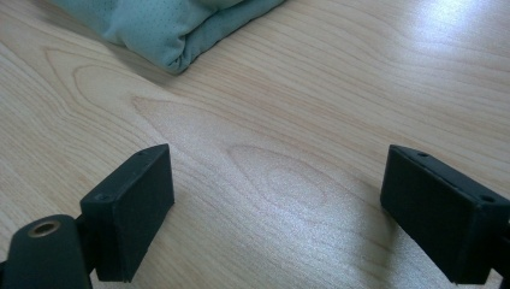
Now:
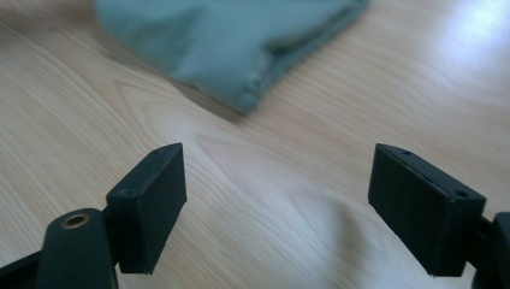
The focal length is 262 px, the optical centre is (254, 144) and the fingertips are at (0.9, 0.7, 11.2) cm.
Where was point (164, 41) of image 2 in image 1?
out of view
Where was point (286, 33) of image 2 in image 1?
out of view
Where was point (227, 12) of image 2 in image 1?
out of view
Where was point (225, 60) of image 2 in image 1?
[150, 11]
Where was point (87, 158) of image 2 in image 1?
[4, 126]
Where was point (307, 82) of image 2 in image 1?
[253, 39]
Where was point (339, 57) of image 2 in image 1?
[291, 15]
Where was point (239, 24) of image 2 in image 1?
out of view
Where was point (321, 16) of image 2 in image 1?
out of view
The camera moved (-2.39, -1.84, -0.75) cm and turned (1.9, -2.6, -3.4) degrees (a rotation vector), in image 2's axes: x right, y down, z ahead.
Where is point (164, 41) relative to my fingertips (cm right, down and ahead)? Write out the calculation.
In image 1: out of view, so can't triangulate
Depth ≈ 15.6 cm
Right of the camera = (x − centre x) × depth ÷ focal length = (164 − 254) × 15.6 ÷ 262 = -5.4 cm
Down from the camera = (y − centre y) × depth ÷ focal length = (41 − 144) × 15.6 ÷ 262 = -6.1 cm
From the fingertips = (right, down, depth) − fingertips = (-5.4, -6.1, 15.6) − (0.9, 0.7, 11.2) = (-6.3, -6.8, 4.4) cm
If I closed now, would that point be between the fingertips? no
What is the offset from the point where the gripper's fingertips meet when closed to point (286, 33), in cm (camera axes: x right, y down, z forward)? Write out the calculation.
In image 1: out of view, so can't triangulate
Depth ≈ 14.8 cm
Right of the camera = (x − centre x) × depth ÷ focal length = (286 − 254) × 14.8 ÷ 262 = 1.8 cm
Down from the camera = (y − centre y) × depth ÷ focal length = (33 − 144) × 14.8 ÷ 262 = -6.3 cm
From the fingertips = (right, down, depth) − fingertips = (1.8, -6.3, 14.8) − (0.9, 0.7, 11.2) = (0.9, -7.0, 3.6) cm
If I closed now, would that point be between the fingertips? no
